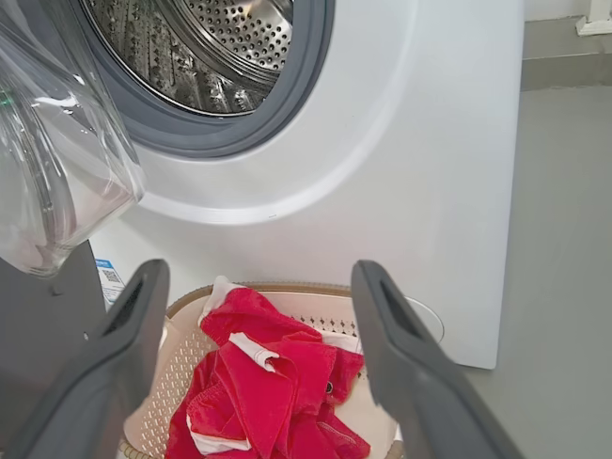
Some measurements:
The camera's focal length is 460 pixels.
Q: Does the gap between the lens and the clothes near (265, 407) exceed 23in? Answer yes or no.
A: No
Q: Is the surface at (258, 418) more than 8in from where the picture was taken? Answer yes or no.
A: Yes
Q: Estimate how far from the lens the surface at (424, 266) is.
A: ~19.0in
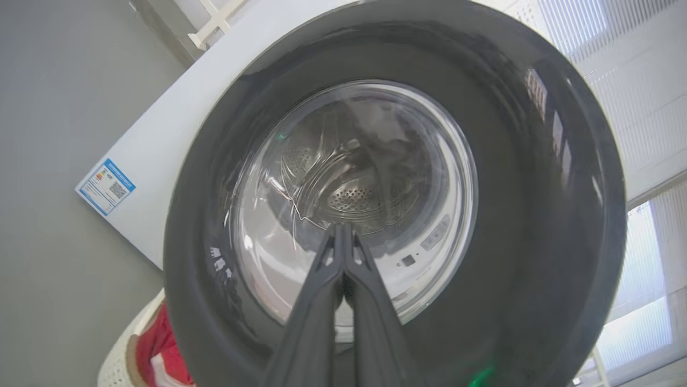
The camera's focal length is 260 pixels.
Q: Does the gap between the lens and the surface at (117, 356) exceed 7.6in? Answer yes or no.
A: Yes
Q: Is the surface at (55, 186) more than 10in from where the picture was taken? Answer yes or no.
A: Yes
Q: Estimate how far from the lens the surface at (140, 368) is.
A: ~15.8in
